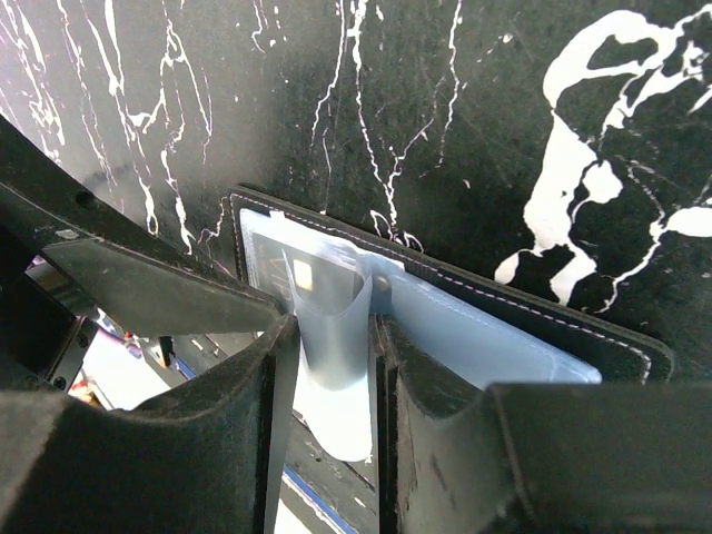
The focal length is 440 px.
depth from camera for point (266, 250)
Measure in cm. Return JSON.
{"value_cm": 17.7}

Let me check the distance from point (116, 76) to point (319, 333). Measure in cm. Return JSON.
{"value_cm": 15.8}

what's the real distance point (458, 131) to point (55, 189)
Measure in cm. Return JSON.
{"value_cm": 13.1}

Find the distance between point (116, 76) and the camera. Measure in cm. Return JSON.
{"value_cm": 20.2}

